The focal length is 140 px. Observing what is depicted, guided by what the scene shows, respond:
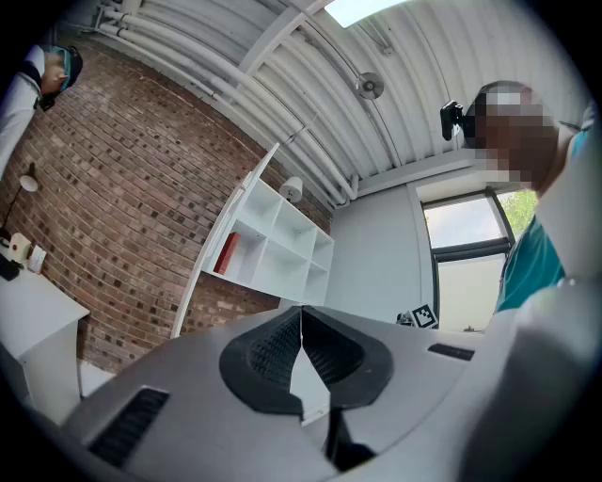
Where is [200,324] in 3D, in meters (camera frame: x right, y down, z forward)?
(-0.650, 0.558, 0.748)

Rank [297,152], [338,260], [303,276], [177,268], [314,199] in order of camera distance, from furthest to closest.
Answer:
1. [314,199]
2. [338,260]
3. [297,152]
4. [303,276]
5. [177,268]

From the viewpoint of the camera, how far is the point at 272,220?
929 mm

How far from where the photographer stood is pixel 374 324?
0.07 metres

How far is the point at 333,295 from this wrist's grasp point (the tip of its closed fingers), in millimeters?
1476

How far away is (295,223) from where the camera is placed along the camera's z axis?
4.074 feet

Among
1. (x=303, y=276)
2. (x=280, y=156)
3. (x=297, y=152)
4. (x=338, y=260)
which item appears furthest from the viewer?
(x=338, y=260)

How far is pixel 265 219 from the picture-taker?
100.6 centimetres

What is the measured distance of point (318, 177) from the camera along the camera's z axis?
57.05 inches

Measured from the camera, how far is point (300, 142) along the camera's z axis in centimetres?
123.6

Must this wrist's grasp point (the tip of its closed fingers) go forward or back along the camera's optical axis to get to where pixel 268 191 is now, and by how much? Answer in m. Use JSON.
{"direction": "forward", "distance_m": 0.840}

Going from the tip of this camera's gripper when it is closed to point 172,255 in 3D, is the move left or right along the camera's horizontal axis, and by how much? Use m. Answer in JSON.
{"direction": "left", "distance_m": 0.785}

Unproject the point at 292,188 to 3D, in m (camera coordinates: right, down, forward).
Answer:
(-0.064, -0.452, 1.208)

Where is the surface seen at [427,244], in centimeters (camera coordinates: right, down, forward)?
(115.3, 3.9, 102.7)

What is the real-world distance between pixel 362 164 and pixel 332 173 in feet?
1.84

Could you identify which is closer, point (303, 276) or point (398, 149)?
point (303, 276)

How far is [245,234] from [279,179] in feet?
2.62

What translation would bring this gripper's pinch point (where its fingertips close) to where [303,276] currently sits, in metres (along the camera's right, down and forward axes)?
(0.022, 0.223, 0.952)

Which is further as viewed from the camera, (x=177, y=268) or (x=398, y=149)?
(x=398, y=149)

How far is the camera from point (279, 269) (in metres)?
1.19

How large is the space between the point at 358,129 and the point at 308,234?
1224mm

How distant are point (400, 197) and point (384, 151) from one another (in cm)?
57.0

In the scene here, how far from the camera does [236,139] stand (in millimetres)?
1093

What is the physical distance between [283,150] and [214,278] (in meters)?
1.30

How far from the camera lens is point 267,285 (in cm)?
108.4

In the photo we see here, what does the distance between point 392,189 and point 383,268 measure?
98.8 centimetres

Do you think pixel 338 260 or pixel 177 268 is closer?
pixel 177 268
